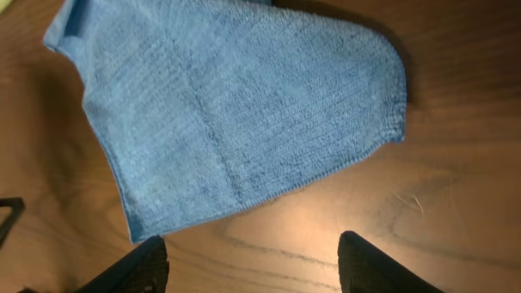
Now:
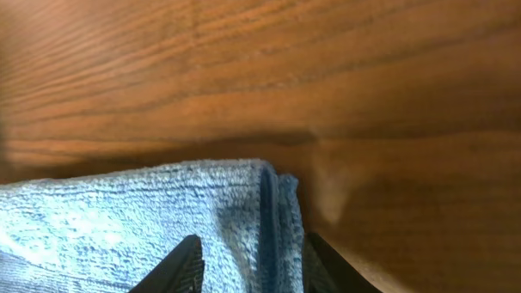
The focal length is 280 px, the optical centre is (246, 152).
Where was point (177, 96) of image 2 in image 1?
out of view
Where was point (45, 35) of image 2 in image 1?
out of view
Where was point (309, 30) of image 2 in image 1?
out of view
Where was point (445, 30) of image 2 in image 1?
out of view
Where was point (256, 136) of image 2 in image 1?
out of view
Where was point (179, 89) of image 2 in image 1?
out of view
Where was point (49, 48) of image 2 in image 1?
out of view
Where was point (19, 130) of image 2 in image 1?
out of view
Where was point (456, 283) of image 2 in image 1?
out of view
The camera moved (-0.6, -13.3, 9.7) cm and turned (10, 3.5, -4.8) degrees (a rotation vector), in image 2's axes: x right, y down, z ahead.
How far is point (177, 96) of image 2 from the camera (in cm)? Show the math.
In image 1: out of view, so can't triangulate
Estimated depth ≈ 15.0 cm
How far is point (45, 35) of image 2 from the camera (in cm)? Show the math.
In image 1: out of view, so can't triangulate
Estimated depth ≈ 22.2 cm
